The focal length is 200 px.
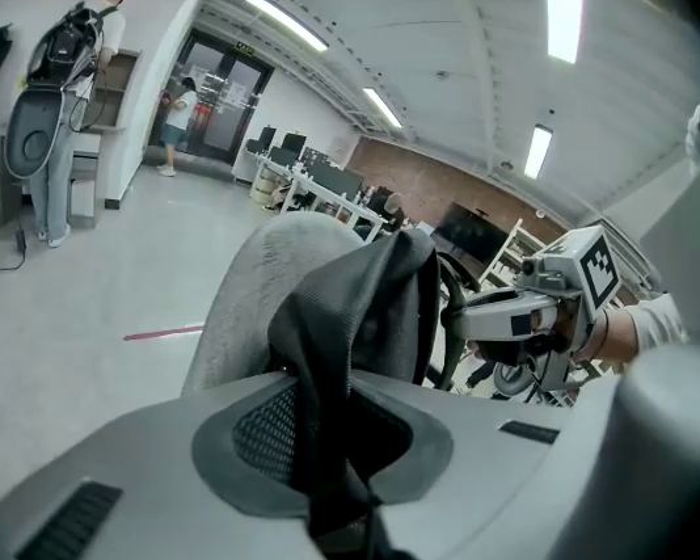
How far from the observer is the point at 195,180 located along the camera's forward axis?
2.473 meters

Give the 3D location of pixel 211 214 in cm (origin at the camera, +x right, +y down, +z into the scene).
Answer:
(-155.5, -74.9, 184.2)

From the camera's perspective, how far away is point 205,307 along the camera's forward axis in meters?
0.944

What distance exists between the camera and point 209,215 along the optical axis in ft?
5.884

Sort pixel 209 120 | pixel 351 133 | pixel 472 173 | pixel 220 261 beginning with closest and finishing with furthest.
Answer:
pixel 220 261 → pixel 209 120 → pixel 472 173 → pixel 351 133

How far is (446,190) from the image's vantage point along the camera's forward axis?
154.91 inches

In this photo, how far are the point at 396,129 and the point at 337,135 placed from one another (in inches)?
61.39

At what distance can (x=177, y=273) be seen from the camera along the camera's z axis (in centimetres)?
98.9

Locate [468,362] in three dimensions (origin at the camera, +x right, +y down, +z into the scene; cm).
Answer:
(132.2, 90.6, 198.5)

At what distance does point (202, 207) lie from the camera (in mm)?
1860

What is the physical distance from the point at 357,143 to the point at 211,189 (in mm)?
4222

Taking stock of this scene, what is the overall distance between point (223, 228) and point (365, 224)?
1.669 meters

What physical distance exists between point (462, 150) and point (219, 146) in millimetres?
5069

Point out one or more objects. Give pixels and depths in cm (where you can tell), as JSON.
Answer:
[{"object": "bag", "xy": [371, 310]}, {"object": "black strap", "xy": [328, 370], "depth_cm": 7.6}, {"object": "doorway", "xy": [215, 96]}]

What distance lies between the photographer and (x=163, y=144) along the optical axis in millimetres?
2141

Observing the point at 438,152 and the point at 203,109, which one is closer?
the point at 203,109

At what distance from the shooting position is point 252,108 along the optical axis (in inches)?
113.18

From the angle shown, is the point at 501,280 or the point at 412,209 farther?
the point at 412,209
